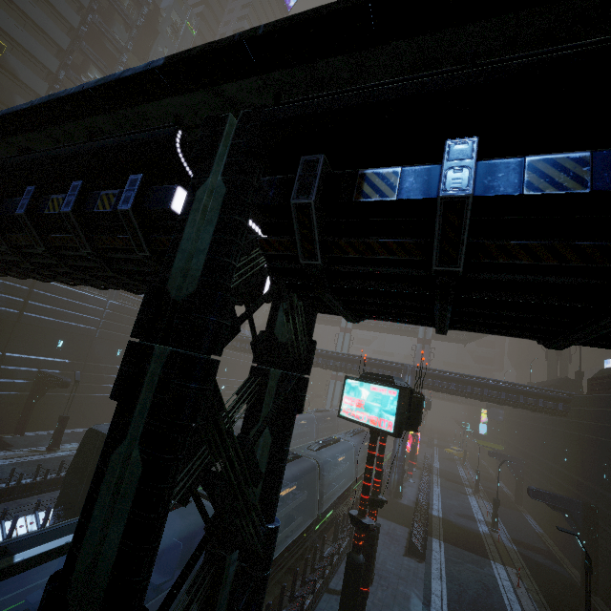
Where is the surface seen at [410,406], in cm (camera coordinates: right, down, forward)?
(317, 305, 926)

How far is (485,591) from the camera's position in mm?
16344

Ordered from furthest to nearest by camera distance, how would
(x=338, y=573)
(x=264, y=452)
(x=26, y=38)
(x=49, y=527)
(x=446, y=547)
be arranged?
(x=26, y=38) → (x=446, y=547) → (x=338, y=573) → (x=49, y=527) → (x=264, y=452)

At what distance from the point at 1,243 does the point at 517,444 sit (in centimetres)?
5106

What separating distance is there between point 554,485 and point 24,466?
39996 mm

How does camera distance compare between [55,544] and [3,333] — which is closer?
[55,544]

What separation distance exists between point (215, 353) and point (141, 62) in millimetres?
56726

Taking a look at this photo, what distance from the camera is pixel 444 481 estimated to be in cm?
3766

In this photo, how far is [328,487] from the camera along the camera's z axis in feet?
67.3

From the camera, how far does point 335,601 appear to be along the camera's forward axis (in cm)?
1316

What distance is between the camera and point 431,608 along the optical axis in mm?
14062

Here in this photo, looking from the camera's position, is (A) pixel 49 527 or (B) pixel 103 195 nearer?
(B) pixel 103 195

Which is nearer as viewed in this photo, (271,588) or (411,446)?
(271,588)

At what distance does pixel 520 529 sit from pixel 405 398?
95.4 ft

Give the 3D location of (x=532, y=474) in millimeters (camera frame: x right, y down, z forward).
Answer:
(24075, 17891, 32438)

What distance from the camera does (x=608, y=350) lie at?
174 ft

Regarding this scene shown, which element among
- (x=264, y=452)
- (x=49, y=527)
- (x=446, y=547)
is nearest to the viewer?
(x=264, y=452)

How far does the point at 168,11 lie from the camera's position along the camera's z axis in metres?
45.6

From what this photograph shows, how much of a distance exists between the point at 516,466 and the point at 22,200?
153ft

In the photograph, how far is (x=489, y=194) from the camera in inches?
95.0

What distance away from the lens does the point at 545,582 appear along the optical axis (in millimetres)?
18609

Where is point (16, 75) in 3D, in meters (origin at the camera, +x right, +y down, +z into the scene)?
(-27.22, -21.64, 28.80)

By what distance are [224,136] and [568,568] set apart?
3301 centimetres
